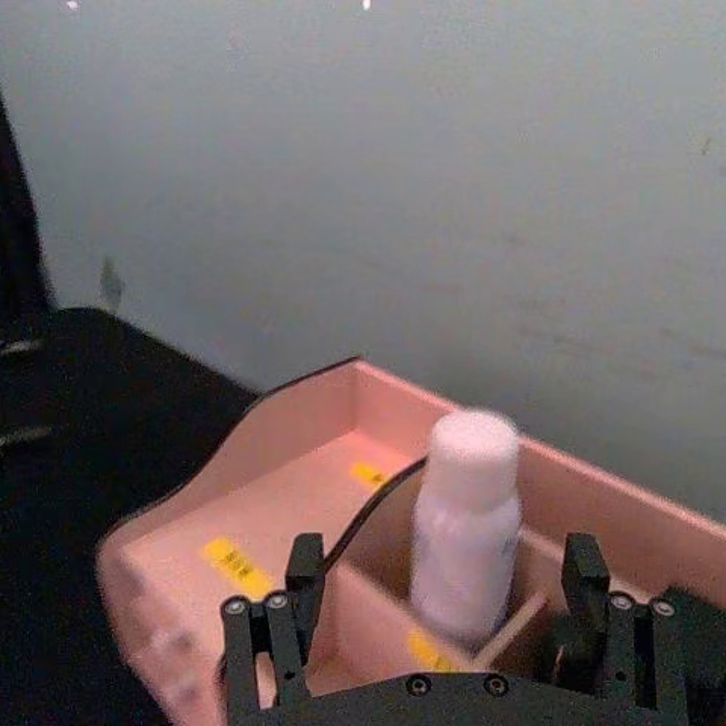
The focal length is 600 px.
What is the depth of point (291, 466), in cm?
38.9
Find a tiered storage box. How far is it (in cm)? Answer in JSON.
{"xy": [285, 499], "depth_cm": 35.7}
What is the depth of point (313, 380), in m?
0.385
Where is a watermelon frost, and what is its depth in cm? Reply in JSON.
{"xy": [462, 522], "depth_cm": 23.1}
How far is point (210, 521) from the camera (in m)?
0.337
